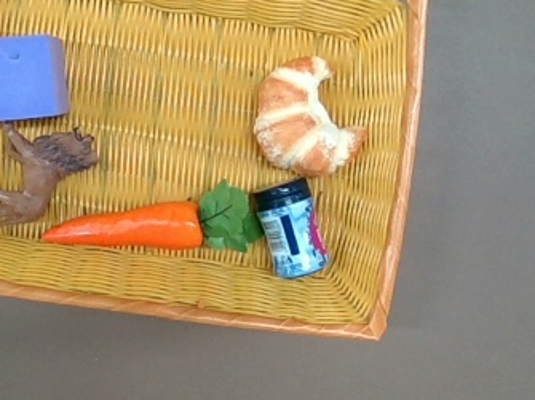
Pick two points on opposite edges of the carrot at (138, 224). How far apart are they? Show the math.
Real size ≈ 12.6 cm
Edges: (59, 224), (200, 224)
Size in pixels = 200 − 59 = 141 px
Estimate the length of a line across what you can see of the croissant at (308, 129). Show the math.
Real size ≈ 9.5 cm
Edges: (273, 70), (332, 170)
Size in pixels = √((332 − 273)² + (170 − 70)²) = 116 px
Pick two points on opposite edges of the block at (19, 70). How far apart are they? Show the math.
Real size ≈ 6.1 cm
Edges: (16, 37), (24, 118)
Size in pixels = √((24 − 16)² + (118 − 37)²) = 81 px
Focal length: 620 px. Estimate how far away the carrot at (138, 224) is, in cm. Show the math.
Depth = focal length × real size ÷ size in pixels = 620 × 12.6 ÷ 141 = 55.4 cm
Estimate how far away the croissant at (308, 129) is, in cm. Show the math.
Depth = focal length × real size ÷ size in pixels = 620 × 9.5 ÷ 116 = 50.8 cm
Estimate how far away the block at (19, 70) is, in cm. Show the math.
Depth = focal length × real size ÷ size in pixels = 620 × 6.1 ÷ 81 = 46.7 cm
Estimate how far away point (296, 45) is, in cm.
52.8
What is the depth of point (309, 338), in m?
0.569
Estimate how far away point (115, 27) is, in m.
0.525
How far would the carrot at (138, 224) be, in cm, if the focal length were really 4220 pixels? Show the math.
Depth = focal length × real size ÷ size in pixels = 4220 × 12.6 ÷ 141 = 377.1 cm
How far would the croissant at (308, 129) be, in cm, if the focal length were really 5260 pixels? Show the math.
Depth = focal length × real size ÷ size in pixels = 5260 × 9.5 ÷ 116 = 430.8 cm
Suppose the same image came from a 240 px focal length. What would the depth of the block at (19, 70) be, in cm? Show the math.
Depth = focal length × real size ÷ size in pixels = 240 × 6.1 ÷ 81 = 18.1 cm
